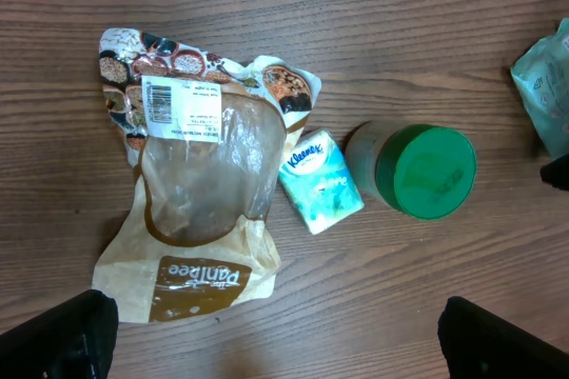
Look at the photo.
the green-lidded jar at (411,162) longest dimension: 10 centimetres
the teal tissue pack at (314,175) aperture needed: 5 centimetres
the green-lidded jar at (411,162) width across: 6 centimetres
